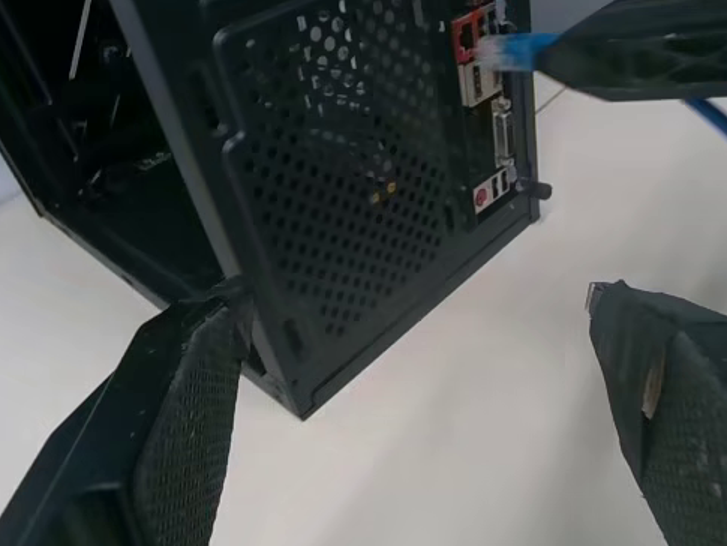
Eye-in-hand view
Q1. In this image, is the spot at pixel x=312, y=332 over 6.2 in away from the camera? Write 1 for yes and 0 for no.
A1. 1

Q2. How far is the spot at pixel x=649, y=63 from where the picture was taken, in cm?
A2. 14.9 cm.

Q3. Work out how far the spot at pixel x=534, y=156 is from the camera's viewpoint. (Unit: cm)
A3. 34.2 cm.

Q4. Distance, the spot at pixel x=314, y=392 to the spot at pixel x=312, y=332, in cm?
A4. 3.3 cm.

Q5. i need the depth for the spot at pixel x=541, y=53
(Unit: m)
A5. 0.191 m.

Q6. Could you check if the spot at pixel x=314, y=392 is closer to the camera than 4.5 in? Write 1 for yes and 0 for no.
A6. 0

